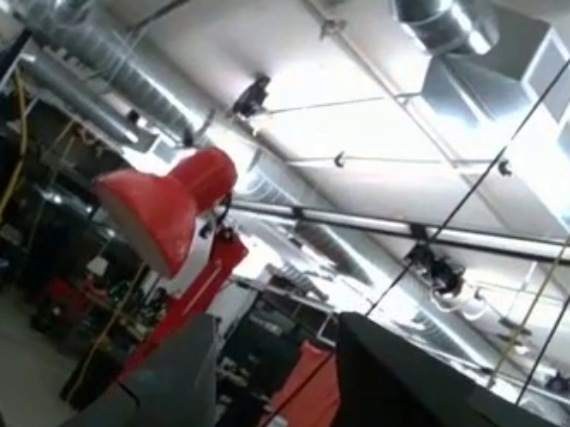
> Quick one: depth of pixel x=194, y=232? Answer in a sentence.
The image puts pixel x=194, y=232 at a depth of 0.54m.
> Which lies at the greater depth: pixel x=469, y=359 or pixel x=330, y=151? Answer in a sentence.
Checking pixel x=469, y=359 against pixel x=330, y=151, the farther from the camera turns out to be pixel x=469, y=359.
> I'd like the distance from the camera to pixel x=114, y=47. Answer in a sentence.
The z-distance from the camera to pixel x=114, y=47 is 4.11m.
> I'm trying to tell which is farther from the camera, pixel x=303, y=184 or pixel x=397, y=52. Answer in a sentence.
Between pixel x=303, y=184 and pixel x=397, y=52, the object deeper in the scene is pixel x=303, y=184.
